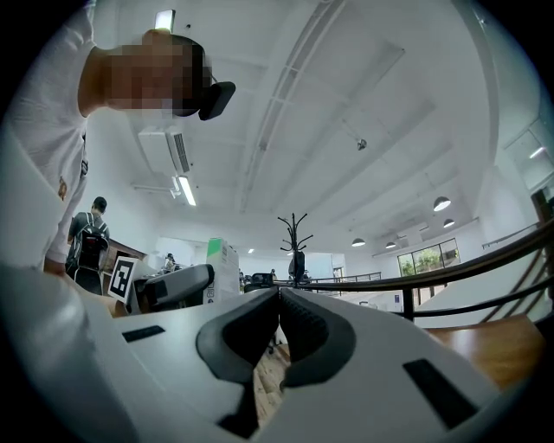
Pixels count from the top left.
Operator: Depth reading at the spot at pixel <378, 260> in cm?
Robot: about 793 cm
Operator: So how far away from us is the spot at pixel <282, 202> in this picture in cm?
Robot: about 563 cm
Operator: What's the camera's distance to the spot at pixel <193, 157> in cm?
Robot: about 322 cm
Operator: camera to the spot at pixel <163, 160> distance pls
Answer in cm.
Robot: about 229 cm
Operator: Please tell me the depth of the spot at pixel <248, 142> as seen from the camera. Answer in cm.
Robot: about 294 cm
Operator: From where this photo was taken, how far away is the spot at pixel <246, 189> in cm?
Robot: about 447 cm
